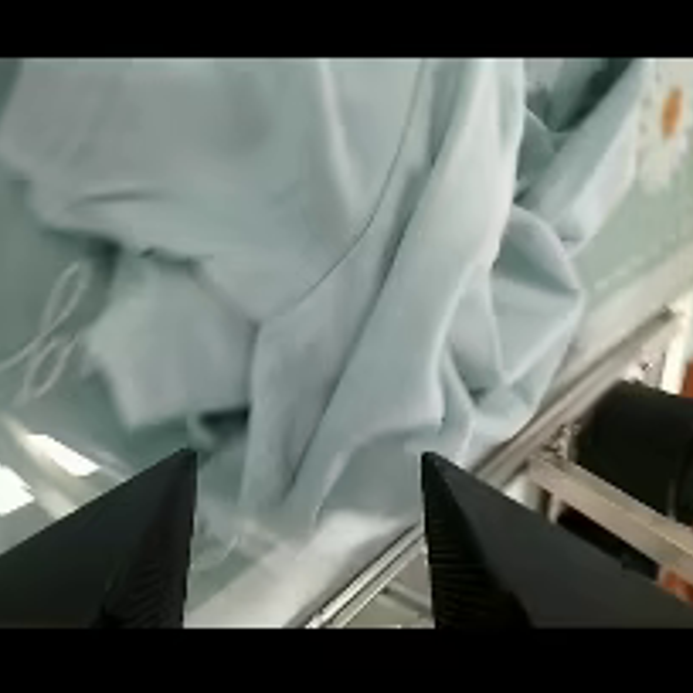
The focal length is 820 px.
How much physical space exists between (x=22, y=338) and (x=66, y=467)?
4.8 centimetres

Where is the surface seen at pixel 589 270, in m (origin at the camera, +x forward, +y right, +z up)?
(0.566, 0.167, 0.053)

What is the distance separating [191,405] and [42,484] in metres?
0.057

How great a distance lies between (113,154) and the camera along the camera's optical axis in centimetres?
25.4

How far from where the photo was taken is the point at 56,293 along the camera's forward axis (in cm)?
24.9

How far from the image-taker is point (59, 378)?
0.256 m

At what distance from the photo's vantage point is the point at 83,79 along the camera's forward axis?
24.0 centimetres

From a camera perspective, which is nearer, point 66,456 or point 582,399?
point 66,456

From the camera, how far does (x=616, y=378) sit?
0.640 metres

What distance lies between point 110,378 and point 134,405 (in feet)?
0.043

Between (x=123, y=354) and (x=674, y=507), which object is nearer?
(x=123, y=354)

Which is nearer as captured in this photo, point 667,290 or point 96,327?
point 96,327

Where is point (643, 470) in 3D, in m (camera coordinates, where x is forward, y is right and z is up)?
(0.589, 0.213, -0.089)

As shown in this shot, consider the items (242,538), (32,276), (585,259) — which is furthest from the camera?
(585,259)

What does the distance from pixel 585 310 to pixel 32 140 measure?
1.429 feet

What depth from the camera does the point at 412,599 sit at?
1.535ft

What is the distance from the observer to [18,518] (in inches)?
10.04

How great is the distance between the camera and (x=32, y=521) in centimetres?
26.0

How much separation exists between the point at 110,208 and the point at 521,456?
1.197 ft

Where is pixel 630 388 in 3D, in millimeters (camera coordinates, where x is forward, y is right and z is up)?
(632, 217, -33)

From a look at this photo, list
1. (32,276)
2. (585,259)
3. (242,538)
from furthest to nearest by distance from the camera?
(585,259)
(242,538)
(32,276)

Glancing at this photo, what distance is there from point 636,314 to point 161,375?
0.494m

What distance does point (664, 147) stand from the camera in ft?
2.023
